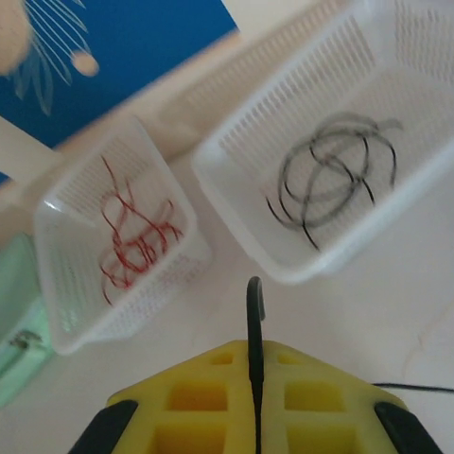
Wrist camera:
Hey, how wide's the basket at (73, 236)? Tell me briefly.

Side to side, the width of the basket at (73, 236) is about 26.4 cm.

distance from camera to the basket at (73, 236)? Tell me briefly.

The estimated depth of the basket at (73, 236) from the camera is 68.3 cm.

